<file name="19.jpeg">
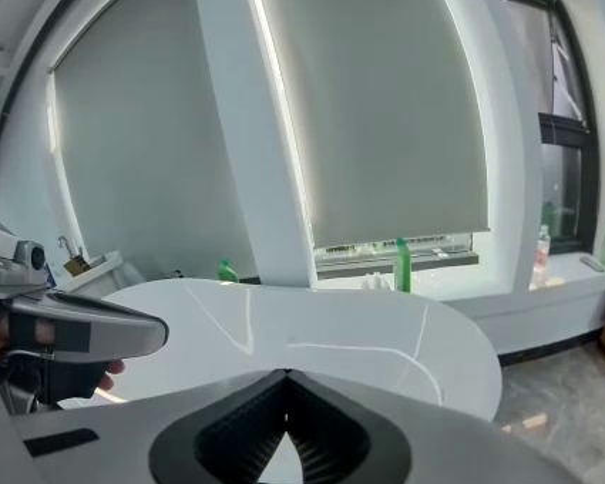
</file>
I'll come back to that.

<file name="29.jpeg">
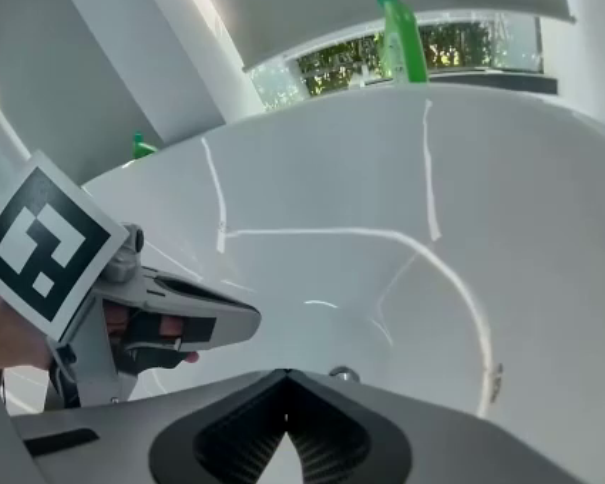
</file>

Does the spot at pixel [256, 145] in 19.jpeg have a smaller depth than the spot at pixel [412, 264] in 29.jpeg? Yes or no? No
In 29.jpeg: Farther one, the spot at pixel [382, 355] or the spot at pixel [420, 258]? spot at pixel [382, 355]
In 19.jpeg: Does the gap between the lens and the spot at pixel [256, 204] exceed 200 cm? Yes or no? No
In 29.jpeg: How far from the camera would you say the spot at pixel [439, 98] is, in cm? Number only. 19.8
